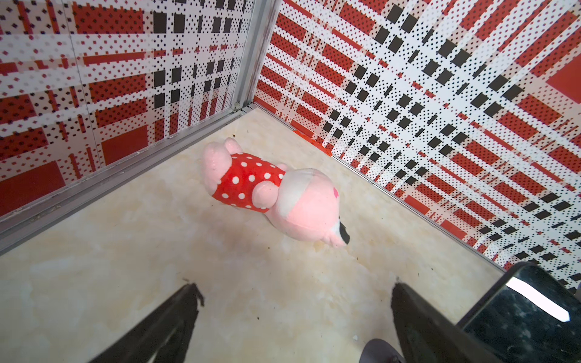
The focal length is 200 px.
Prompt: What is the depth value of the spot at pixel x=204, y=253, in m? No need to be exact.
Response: Approximately 0.23 m.

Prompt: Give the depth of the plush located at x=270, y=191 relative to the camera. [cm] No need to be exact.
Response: About 23 cm.

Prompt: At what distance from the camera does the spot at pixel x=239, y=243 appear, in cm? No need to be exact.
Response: Roughly 26 cm.

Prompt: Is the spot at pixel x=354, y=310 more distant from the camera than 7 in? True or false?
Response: true

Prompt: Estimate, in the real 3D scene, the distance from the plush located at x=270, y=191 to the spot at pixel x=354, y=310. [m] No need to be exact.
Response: Straight line: 0.18 m.

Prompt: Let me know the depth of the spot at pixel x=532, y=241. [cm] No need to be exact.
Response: Its depth is about 50 cm.

